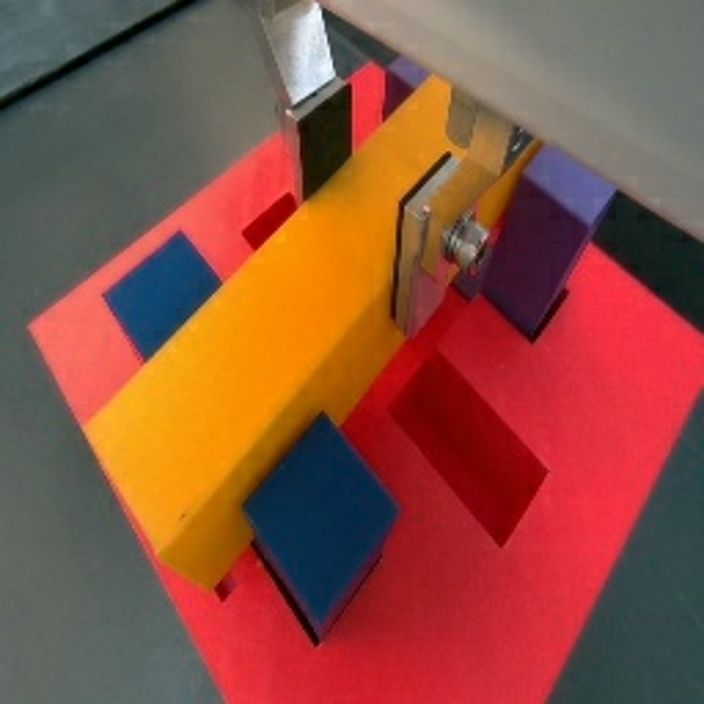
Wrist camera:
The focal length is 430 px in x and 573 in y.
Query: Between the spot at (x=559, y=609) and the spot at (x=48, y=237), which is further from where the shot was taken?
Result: the spot at (x=48, y=237)
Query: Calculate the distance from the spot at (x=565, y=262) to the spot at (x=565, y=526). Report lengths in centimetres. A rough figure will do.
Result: 8 centimeters
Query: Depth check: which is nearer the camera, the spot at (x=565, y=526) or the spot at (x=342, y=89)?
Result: the spot at (x=342, y=89)
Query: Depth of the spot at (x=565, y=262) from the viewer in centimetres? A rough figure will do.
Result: 17 centimeters
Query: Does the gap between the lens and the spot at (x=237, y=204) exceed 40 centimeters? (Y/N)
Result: N
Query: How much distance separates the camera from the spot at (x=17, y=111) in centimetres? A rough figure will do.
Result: 33 centimeters
